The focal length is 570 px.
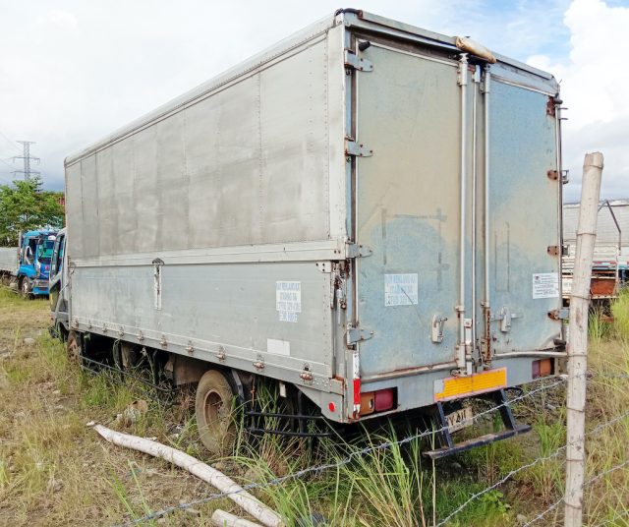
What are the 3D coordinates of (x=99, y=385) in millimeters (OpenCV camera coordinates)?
(-2736, 1559, 7273)

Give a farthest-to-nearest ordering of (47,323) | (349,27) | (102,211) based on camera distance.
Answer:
(47,323), (102,211), (349,27)

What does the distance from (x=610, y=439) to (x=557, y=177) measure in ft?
7.27

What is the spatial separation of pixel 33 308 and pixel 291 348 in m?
17.0

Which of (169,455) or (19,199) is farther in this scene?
(19,199)

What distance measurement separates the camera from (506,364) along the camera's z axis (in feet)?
14.9

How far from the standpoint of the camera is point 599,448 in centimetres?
439

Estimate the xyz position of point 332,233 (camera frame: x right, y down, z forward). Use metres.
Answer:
(0.12, -0.20, 3.71)

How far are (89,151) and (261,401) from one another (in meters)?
4.57

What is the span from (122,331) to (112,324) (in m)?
0.38

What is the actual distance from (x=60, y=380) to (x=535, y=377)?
6.31m

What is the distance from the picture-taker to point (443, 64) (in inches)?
164

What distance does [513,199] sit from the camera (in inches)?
183

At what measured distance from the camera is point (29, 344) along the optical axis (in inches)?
427

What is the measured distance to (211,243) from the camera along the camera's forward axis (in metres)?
5.00

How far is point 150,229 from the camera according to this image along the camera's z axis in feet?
19.7

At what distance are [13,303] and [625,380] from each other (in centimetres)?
1988

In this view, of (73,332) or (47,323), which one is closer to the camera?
(73,332)

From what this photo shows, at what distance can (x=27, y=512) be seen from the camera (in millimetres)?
4230

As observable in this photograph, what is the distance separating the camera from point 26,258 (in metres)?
21.7

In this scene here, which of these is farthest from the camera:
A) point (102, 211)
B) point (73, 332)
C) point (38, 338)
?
point (38, 338)

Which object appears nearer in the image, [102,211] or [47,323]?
[102,211]

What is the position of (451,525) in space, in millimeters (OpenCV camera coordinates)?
(876, 1673, 3646)
